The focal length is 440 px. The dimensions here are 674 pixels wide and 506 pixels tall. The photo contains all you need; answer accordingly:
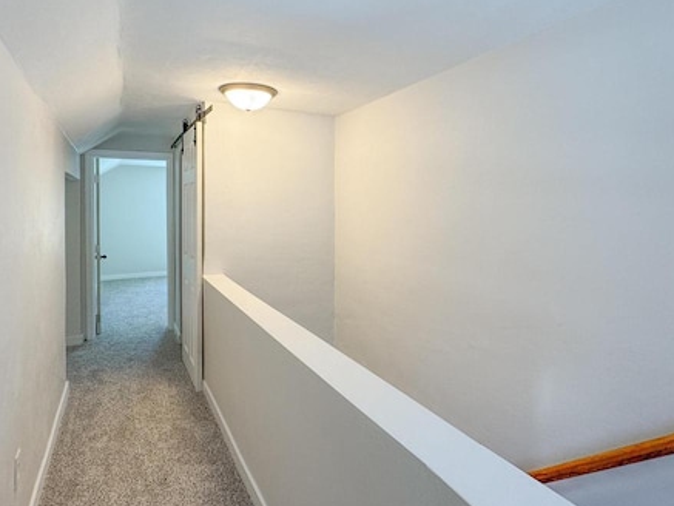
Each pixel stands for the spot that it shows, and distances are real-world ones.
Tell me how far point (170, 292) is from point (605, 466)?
4591mm

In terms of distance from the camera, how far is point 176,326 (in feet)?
15.9

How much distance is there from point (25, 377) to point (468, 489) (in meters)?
1.96

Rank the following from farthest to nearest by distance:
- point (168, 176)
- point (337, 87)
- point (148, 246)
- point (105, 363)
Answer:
point (148, 246), point (168, 176), point (105, 363), point (337, 87)

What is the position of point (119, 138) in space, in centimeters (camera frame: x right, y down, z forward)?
(-233, -125, 470)

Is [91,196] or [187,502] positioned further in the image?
[91,196]

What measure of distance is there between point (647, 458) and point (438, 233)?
1.40 metres

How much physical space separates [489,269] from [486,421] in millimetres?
757

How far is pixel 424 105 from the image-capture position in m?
2.58

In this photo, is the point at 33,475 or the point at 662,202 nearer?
the point at 662,202

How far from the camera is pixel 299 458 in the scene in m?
1.66

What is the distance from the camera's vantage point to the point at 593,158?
1651 millimetres

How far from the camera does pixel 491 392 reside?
2210mm

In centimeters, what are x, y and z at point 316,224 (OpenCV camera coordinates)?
(-16, -25, 363)

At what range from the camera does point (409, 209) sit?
2.77 m

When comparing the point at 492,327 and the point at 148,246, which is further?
the point at 148,246

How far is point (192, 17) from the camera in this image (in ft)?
5.59

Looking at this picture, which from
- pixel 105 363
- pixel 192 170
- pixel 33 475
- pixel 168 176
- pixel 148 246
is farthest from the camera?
pixel 148 246

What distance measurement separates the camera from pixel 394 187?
9.54 ft

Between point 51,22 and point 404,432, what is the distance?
175cm

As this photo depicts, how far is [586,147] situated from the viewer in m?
1.67

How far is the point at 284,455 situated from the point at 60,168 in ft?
8.41

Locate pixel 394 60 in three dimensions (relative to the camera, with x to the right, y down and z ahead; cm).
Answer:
(30, -101, 224)
